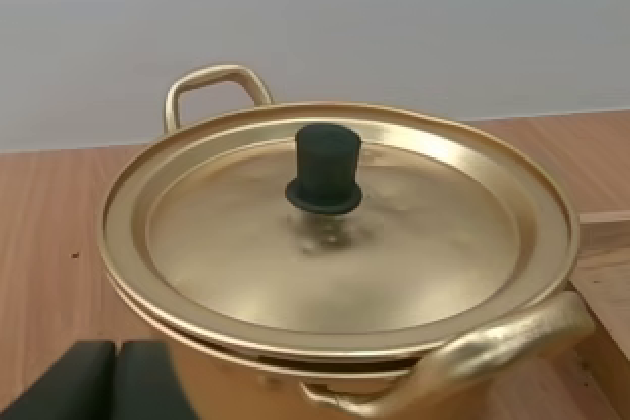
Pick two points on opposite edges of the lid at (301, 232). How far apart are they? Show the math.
Real size ≈ 16.4 cm
Endpoints: (101, 232), (576, 232)
Size in the image = 576 − 101 = 475 px
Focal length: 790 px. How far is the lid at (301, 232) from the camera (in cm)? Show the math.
Distance = focal length × real size / size in the image = 790 × 16.4 / 475 = 27.3 cm
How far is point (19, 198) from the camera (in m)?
0.445
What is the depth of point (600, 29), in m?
0.477
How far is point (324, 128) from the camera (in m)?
0.279
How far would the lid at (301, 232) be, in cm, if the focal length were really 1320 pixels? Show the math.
Distance = focal length × real size / size in the image = 1320 × 16.4 / 475 = 45.6 cm
